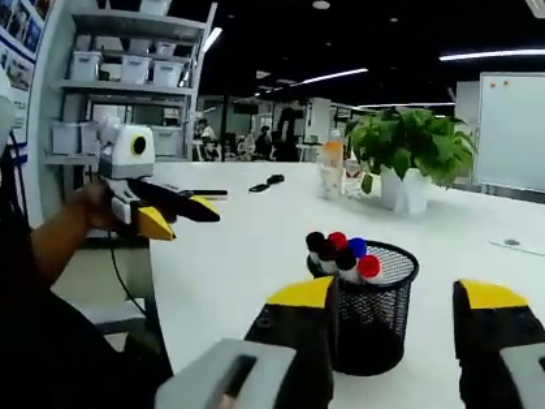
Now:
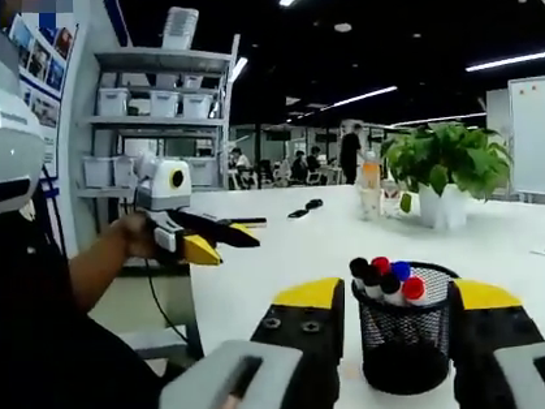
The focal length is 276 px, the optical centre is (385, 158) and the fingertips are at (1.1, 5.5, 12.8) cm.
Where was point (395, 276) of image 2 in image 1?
[351, 252]
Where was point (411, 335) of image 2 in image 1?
[366, 314]
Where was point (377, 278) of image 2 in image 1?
[333, 253]
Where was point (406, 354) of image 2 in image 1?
[361, 334]
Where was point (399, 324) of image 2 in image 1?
[354, 303]
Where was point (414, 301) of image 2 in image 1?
[369, 279]
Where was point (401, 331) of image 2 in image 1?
[355, 309]
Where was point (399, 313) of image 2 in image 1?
[354, 290]
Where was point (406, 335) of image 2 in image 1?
[361, 314]
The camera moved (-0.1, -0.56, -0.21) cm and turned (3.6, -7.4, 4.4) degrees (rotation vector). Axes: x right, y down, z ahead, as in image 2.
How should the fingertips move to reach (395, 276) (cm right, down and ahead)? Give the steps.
In image 1: (351, 252)
Lens distortion: small
Corrected for the turn = (351, 252) rotated by (-3.6, 7.4, -4.4) degrees = (395, 272)
Parallax in y = 272 - 276 = -4 px, too small to triangulate
Estimated depth: about 16.8 cm
Right of the camera: about 0.6 cm
Down from the camera: about 7.7 cm
From the fingertips = (right, down, depth) - fingertips = (0.6, 7.7, 16.8) - (1.1, 5.5, 12.8) = (-0.5, 2.2, 4.0) cm
Is that point where the fingertips would close? no
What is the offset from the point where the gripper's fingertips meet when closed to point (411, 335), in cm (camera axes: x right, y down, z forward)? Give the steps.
In image 1: (366, 314)
Lens distortion: too large to triangulate
Estimated depth: about 16.6 cm
Right of the camera: about 1.8 cm
Down from the camera: about 12.6 cm
From the fingertips = (right, down, depth) - fingertips = (1.8, 12.6, 16.6) - (1.1, 5.5, 12.8) = (0.7, 7.1, 3.8) cm
Is that point where the fingertips would close? no
